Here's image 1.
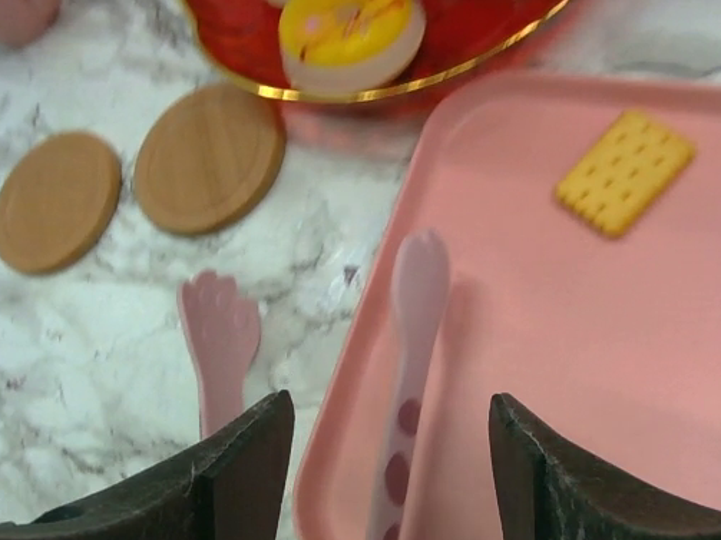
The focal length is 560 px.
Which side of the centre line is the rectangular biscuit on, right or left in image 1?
right

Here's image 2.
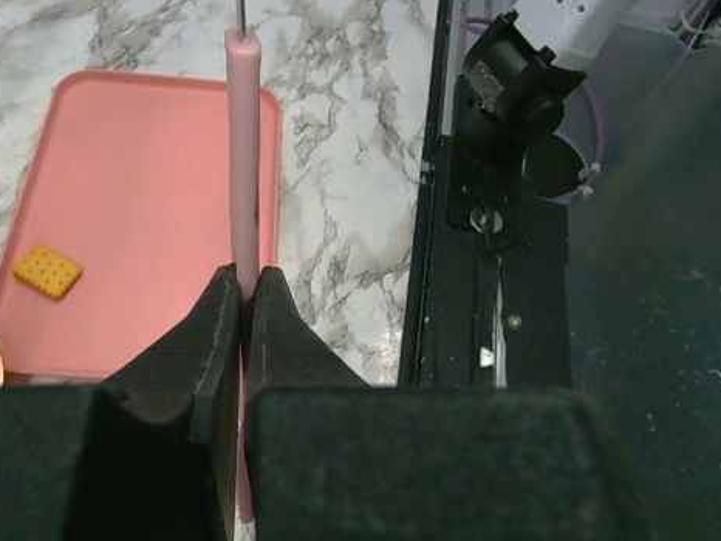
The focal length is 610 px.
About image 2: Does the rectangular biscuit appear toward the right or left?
left

